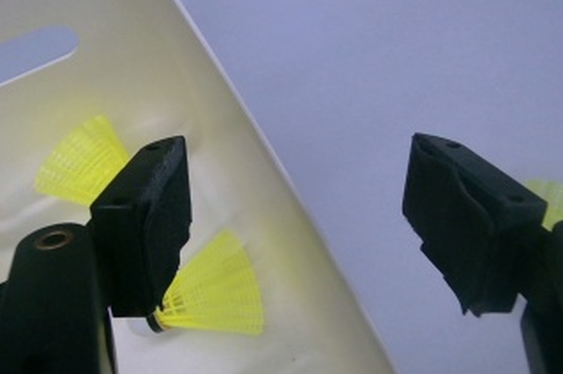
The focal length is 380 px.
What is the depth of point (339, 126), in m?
0.306
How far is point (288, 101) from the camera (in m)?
0.310
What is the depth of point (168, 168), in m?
0.091
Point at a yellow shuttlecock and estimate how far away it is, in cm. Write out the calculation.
Pixel: (89, 157)
Opposite edges: (56, 194), (112, 131)
Size in pixels = sqrt((112 - 56)^2 + (194 - 131)^2) = 84 px
Real size ≈ 5.2 cm
Depth = focal length * real size / size in pixels = 380 * 5.2 / 84 = 23.5 cm
